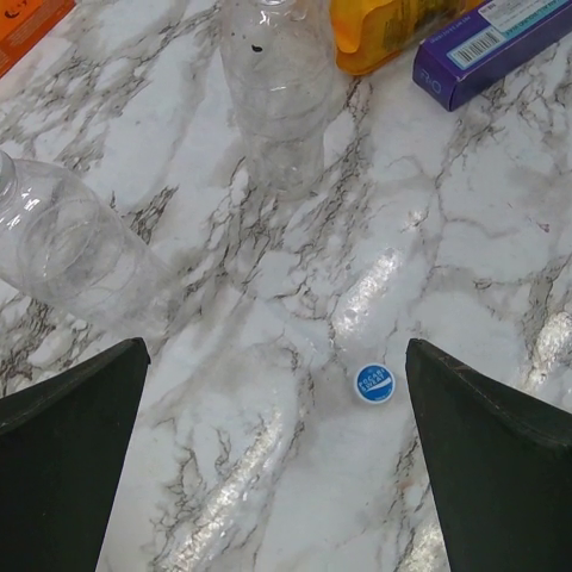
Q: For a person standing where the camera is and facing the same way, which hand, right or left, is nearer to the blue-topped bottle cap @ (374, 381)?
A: right
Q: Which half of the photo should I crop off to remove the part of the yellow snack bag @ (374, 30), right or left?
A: right
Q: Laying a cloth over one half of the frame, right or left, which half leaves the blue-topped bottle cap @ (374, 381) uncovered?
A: left
